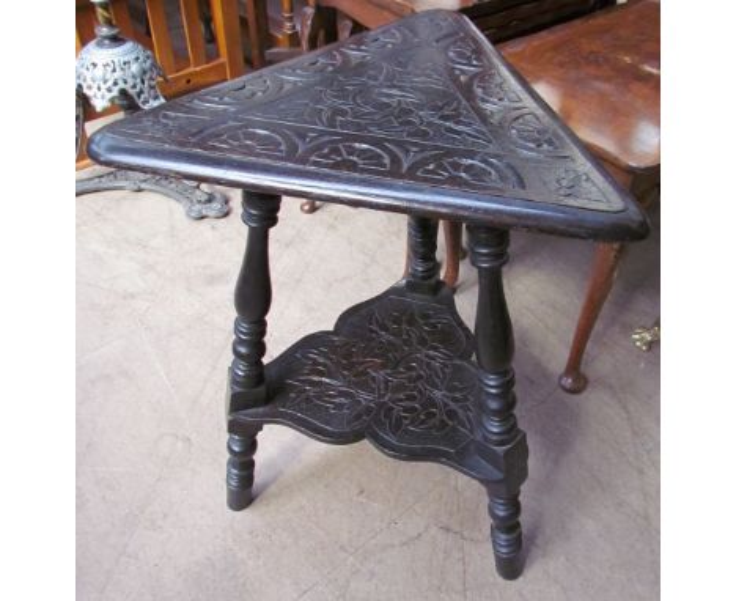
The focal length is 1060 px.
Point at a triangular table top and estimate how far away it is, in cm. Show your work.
Pixel: (386, 134)
Edges: (103, 129), (631, 200)
Apparent size = sqrt((631 - 103)**2 + (200 - 129)**2) = 533 px
Actual size ~ 59.1 cm
Depth = focal length * actual size / apparent size = 1060 * 59.1 / 533 = 117.5 cm
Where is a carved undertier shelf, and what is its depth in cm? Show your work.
Pixel: (386, 383)
Edges: (266, 367), (477, 395)
Apparent size = sqrt((477 - 266)**2 + (395 - 367)**2) = 213 px
Actual size ~ 29.2 cm
Depth = focal length * actual size / apparent size = 1060 * 29.2 / 213 = 145.3 cm
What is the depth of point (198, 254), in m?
1.997
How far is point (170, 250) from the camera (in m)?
2.009
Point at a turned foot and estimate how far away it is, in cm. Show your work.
Pixel: (507, 535)
Edges: (502, 497), (510, 579)
Apparent size = sqrt((510 - 502)**2 + (579 - 497)**2) = 82 px
Actual size ~ 10.8 cm
Depth = focal length * actual size / apparent size = 1060 * 10.8 / 82 = 139.6 cm
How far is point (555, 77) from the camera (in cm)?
167.3
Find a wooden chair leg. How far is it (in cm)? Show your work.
Pixel: (590, 313)
Edges: (568, 390), (610, 244)
Apparent size = sqrt((610 - 568)**2 + (390 - 244)**2) = 152 px
Actual size ~ 22.7 cm
Depth = focal length * actual size / apparent size = 1060 * 22.7 / 152 = 158.3 cm
